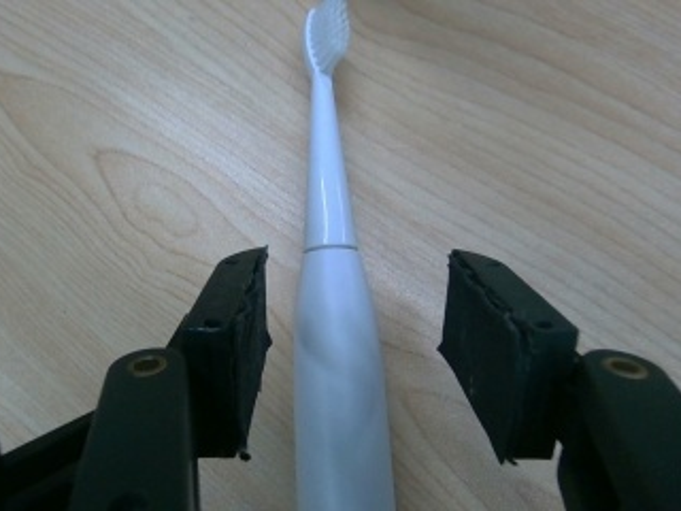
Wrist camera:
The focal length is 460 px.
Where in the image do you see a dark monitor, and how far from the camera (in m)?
I can't tell, because I don't see any dark monitor.
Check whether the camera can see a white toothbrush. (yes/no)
yes
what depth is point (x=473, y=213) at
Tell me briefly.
Somewhere near 0.149 m.
